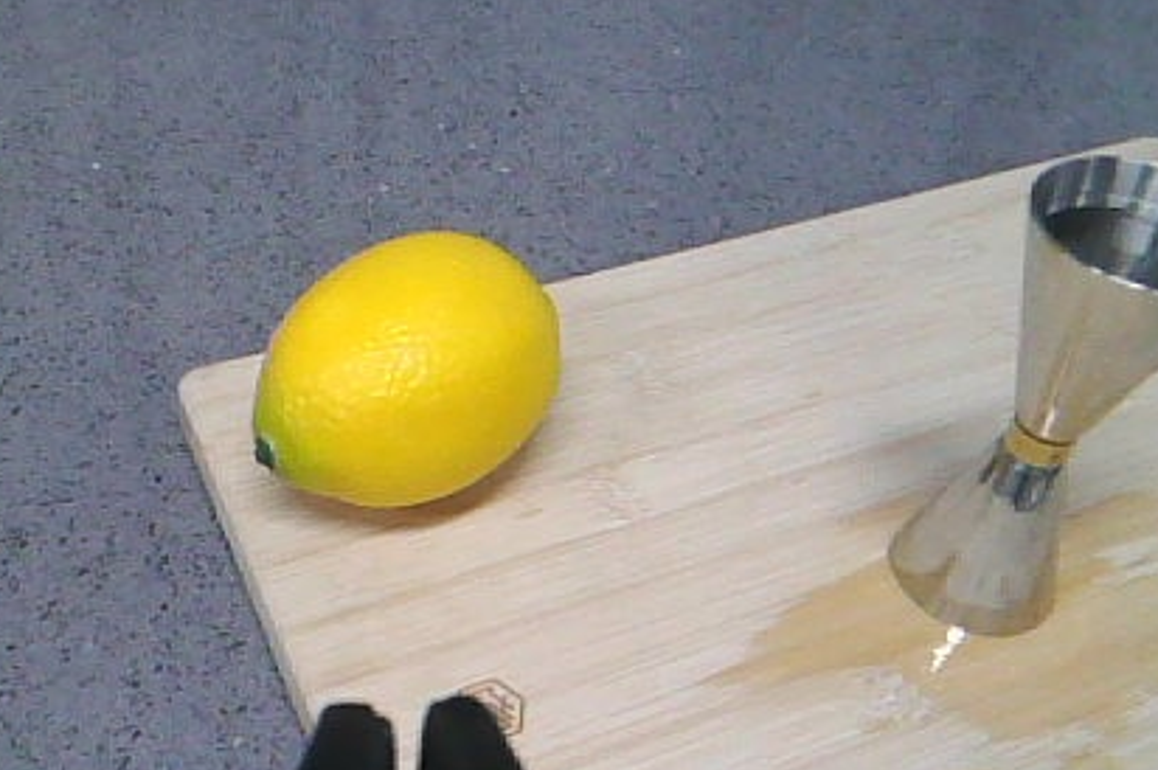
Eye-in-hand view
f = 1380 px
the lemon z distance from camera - 33.2 centimetres
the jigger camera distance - 30.0 centimetres
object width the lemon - 7.6 centimetres
